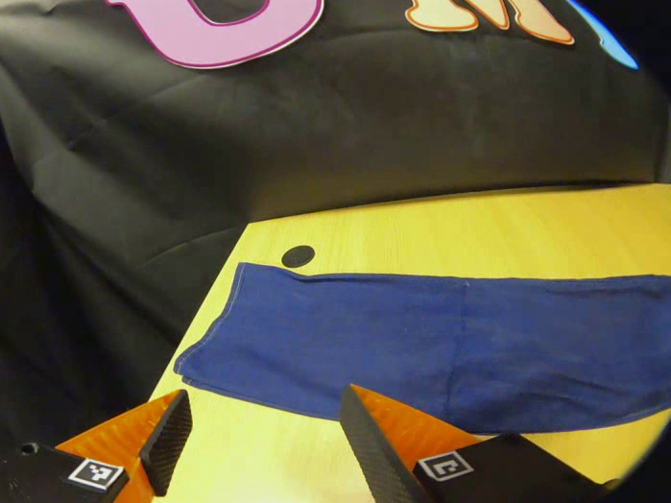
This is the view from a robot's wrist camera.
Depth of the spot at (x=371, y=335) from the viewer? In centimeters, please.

33.5 centimeters

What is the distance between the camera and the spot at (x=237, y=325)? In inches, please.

15.2 inches

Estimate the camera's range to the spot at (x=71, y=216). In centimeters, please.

52.2 centimeters

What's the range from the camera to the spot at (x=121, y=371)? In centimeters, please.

56.5 centimeters

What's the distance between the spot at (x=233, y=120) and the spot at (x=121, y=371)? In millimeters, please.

698 millimeters

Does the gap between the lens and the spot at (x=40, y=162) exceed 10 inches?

yes

